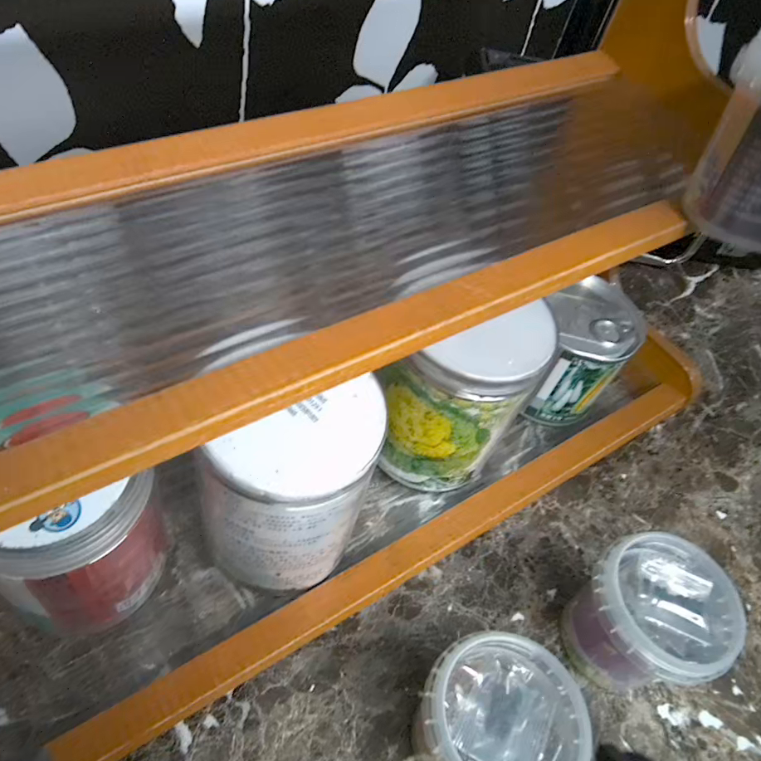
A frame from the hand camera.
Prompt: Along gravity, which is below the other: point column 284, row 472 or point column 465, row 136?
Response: Point column 284, row 472.

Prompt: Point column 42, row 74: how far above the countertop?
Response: 7.6 centimetres.

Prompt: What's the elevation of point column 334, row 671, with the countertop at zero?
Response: 0.0 centimetres.

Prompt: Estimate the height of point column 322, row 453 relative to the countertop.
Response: 11.5 centimetres.

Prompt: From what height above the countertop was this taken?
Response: 30.1 centimetres.

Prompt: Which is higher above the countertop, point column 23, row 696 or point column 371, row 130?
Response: Point column 371, row 130.

